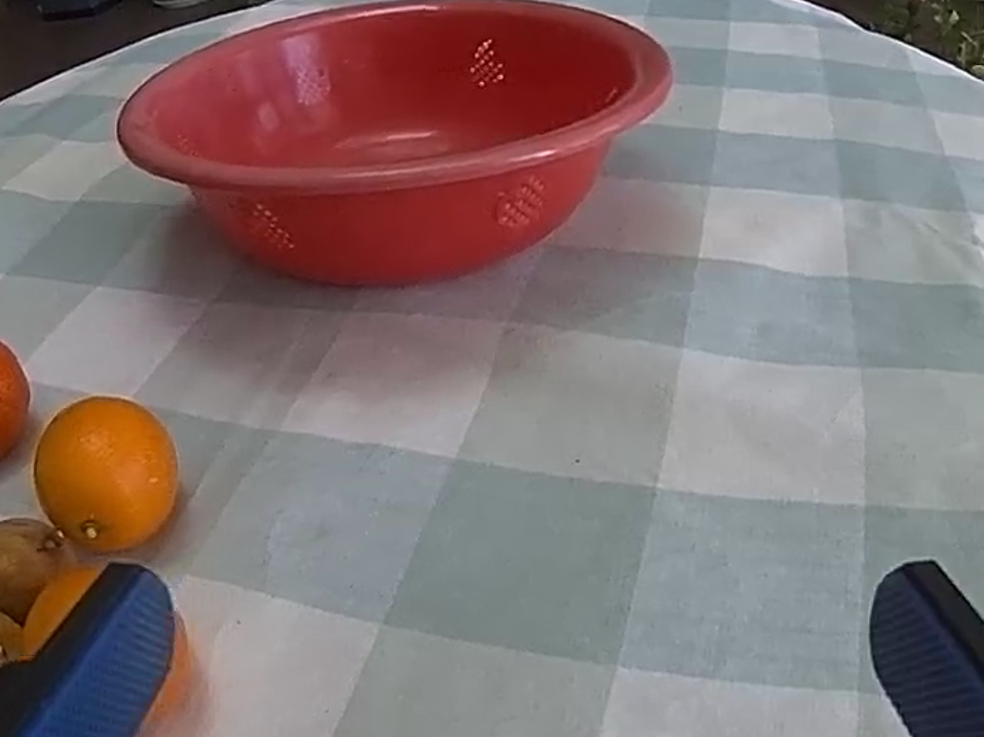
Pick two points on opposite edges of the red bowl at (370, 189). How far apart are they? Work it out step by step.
Actual span ~ 15.0 cm
Opposite edges: (149, 172), (652, 113)
Span in the image = sqrt((652 - 149)**2 + (172 - 113)**2) = 506 px
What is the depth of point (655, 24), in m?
0.494
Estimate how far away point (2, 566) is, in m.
0.171
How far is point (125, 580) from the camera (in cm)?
10.3
